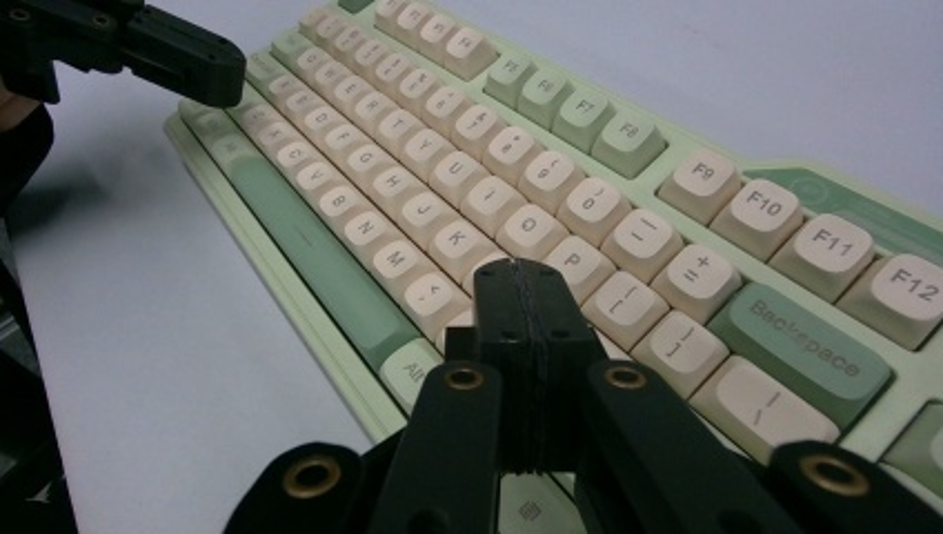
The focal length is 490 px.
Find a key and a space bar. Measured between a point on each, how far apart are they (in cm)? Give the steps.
Key: at (892, 299), depth: about 11.4 cm
Space bar: at (379, 328), depth: about 14.8 cm
Difference in the image plane: about 12.9 cm
Depth difference = 14.8 - 11.4 = 3.4 cm
Straight-line distance = sqrt(difference in the image plane^2 + depth difference^2) = sqrt(12.9^2 + 3.4^2) = 13.3 cm
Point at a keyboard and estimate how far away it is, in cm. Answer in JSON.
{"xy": [414, 156], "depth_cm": 18.2}
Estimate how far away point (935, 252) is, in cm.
12.4
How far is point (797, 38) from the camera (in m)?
0.22
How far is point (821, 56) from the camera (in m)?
0.21
